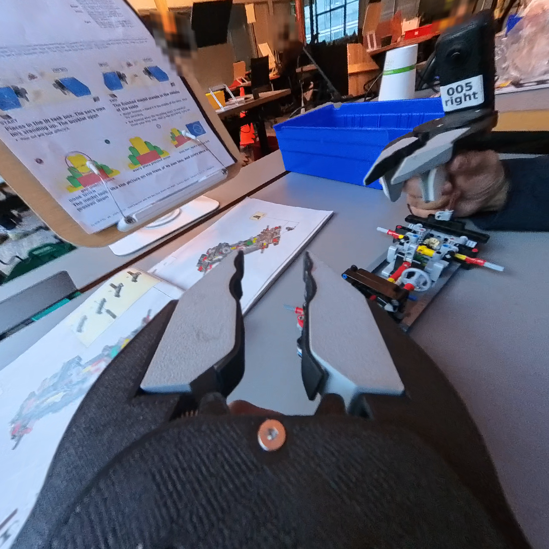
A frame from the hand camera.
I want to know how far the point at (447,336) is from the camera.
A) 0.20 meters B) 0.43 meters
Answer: A) 0.20 meters
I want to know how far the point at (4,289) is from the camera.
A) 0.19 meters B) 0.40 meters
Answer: B) 0.40 meters
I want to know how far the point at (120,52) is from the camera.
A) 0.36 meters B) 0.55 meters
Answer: A) 0.36 meters
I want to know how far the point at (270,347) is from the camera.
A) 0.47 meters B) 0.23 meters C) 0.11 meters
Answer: B) 0.23 meters
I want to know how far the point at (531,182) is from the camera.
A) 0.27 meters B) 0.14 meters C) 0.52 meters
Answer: A) 0.27 meters
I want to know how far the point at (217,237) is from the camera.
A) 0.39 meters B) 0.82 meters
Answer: A) 0.39 meters
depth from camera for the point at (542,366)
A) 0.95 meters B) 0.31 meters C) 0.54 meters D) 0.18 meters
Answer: D) 0.18 meters
